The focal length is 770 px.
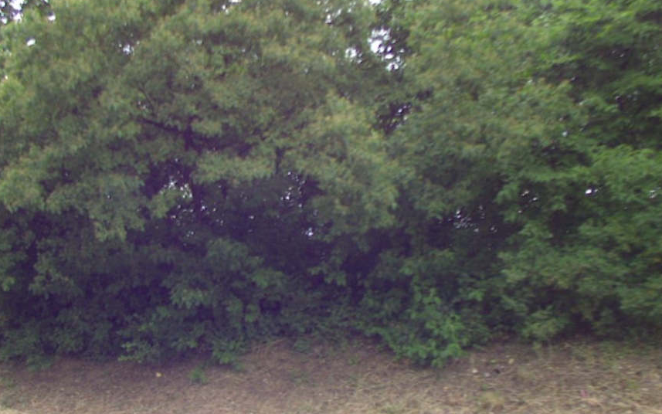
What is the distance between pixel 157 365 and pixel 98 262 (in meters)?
1.45

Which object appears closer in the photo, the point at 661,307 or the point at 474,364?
the point at 661,307

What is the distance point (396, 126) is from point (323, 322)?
2368mm

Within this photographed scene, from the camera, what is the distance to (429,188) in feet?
24.3

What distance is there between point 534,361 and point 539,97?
2.28 meters

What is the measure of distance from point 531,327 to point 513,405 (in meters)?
0.89

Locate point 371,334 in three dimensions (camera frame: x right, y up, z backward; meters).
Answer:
(0.40, -1.31, -8.31)

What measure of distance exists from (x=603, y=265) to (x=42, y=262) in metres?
6.65

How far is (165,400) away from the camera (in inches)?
329

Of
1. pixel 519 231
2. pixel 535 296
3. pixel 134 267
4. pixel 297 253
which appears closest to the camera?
pixel 535 296

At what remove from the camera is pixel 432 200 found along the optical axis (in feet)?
24.1

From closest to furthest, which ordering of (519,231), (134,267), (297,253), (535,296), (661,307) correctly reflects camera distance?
(661,307)
(535,296)
(519,231)
(134,267)
(297,253)

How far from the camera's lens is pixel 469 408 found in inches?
275

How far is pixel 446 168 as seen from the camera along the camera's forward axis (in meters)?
7.74

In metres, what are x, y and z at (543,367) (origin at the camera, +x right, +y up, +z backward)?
(1.85, -1.40, -7.21)

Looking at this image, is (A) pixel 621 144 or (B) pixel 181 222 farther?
(B) pixel 181 222

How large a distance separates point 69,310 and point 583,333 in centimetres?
645

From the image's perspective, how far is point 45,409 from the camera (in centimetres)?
878

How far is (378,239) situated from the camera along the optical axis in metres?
8.99

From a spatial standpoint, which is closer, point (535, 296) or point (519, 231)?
point (535, 296)

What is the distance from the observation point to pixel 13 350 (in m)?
10.3

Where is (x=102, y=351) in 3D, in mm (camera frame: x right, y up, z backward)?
(-3054, -1876, -9903)

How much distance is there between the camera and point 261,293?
28.5 ft
